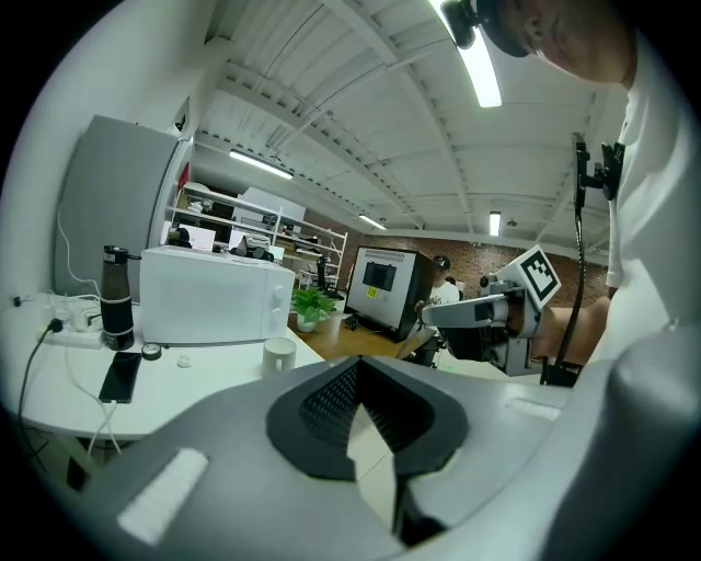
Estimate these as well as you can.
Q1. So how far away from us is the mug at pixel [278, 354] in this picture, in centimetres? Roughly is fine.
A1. About 34 centimetres

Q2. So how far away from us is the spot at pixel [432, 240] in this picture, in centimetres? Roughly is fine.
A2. About 463 centimetres

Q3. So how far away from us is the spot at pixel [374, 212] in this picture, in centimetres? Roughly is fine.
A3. About 471 centimetres

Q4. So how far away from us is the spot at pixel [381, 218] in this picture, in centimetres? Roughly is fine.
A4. About 499 centimetres

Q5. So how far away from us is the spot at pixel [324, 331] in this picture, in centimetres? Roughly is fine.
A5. About 79 centimetres

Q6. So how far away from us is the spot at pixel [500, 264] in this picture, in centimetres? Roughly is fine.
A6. About 345 centimetres

